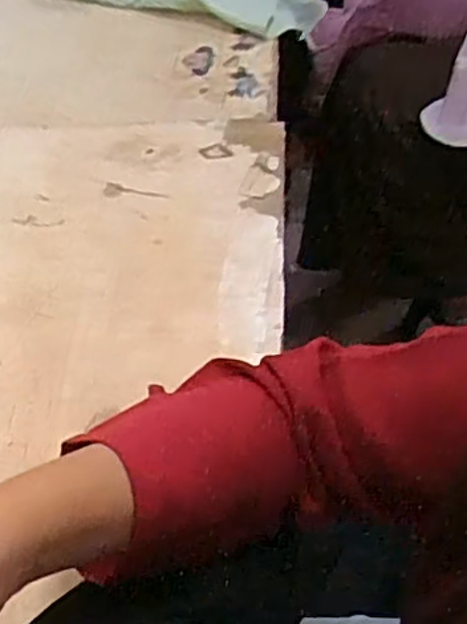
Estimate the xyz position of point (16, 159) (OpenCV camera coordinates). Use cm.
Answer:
(-20.6, -14.2, 72.1)

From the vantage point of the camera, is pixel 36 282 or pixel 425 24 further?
pixel 425 24

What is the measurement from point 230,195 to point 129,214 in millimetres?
89

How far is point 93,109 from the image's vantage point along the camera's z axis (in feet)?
2.542

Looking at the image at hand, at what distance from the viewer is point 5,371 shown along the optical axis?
21.07 inches

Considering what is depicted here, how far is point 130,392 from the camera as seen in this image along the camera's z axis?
0.517m

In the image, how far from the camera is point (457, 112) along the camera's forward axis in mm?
915

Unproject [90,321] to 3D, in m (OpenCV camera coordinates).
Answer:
(-0.109, 0.008, 0.570)

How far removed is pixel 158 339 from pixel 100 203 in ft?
0.579

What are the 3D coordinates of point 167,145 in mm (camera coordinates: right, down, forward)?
(-63, -153, 724)

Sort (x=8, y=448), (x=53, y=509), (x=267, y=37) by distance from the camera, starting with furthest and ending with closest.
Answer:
(x=267, y=37) > (x=8, y=448) > (x=53, y=509)

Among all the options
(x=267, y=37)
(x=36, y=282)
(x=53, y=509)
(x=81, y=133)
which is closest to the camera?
(x=53, y=509)

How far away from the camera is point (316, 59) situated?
1090mm

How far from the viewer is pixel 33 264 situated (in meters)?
0.617

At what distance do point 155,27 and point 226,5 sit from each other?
0.124 meters

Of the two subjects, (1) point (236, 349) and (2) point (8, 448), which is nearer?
(2) point (8, 448)

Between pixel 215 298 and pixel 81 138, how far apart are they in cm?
26.9

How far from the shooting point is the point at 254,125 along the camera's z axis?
746 mm

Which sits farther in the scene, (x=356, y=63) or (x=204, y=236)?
(x=356, y=63)

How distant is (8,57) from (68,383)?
47.4 cm

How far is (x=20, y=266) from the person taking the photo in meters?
0.615

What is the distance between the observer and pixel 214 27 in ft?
2.888
